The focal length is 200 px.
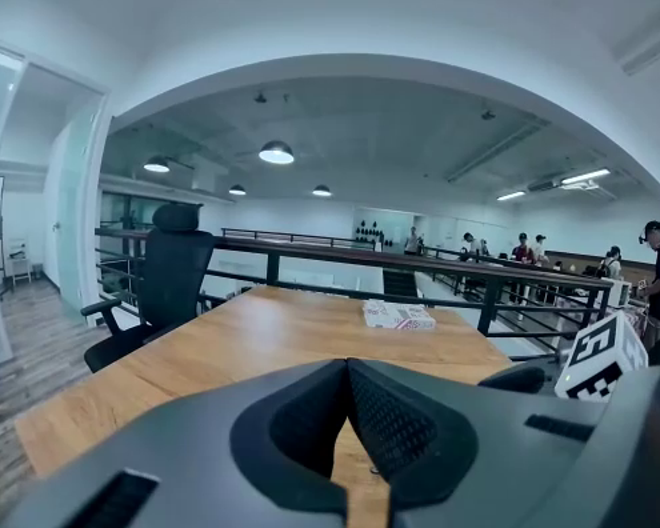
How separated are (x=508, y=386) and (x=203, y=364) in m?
0.579

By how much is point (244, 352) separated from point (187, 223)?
936 mm

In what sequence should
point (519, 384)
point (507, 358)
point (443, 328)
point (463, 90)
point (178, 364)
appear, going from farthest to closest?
1. point (463, 90)
2. point (443, 328)
3. point (507, 358)
4. point (178, 364)
5. point (519, 384)

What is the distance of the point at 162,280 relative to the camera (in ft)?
3.407

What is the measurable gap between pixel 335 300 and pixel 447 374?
1.958ft

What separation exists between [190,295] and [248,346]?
2.477ft

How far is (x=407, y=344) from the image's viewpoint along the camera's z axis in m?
0.584

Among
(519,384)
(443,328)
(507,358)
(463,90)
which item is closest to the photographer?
(519,384)

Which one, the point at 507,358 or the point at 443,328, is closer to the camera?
the point at 507,358

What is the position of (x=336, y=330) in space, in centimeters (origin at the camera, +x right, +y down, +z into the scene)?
(2.0, 22.2, 65.8)

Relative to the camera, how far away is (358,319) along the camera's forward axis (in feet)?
2.485

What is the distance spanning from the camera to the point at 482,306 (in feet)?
3.347

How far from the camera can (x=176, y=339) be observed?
0.480m

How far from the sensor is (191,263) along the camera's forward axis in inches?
40.42

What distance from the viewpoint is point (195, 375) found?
0.368m

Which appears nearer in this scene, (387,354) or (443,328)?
(387,354)

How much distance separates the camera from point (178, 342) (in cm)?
47.0

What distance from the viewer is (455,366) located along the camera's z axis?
1.528 ft

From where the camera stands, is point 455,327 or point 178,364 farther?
point 455,327

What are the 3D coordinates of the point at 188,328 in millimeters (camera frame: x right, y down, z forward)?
(-437, 198, 547)

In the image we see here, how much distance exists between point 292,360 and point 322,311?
339mm

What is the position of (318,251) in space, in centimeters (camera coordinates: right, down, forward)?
(-6.8, -7.1, 112.6)

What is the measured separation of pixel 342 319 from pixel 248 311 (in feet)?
1.167
